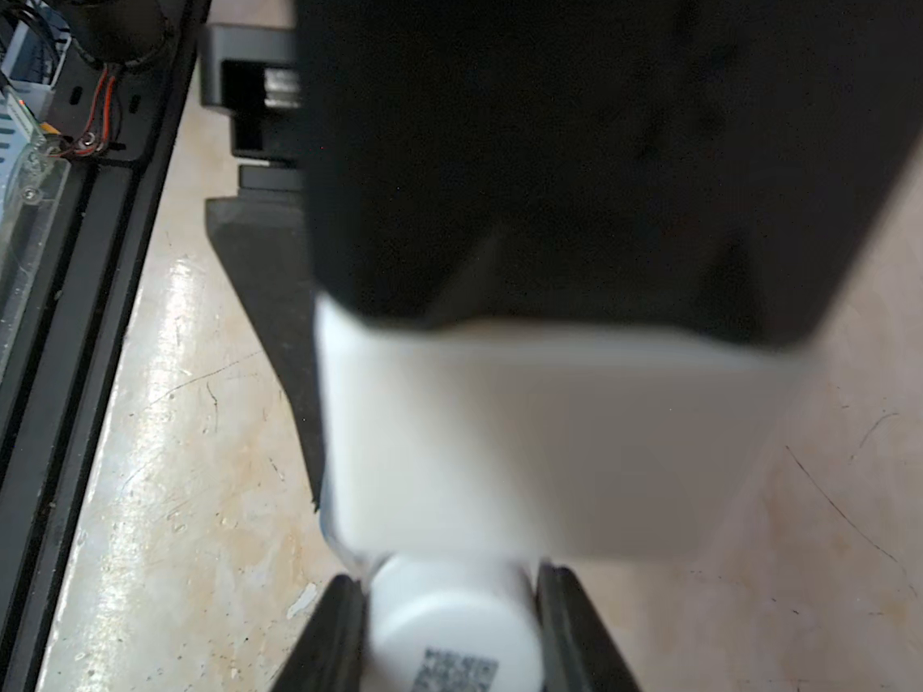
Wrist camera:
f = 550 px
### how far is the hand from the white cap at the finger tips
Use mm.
~11 millimeters

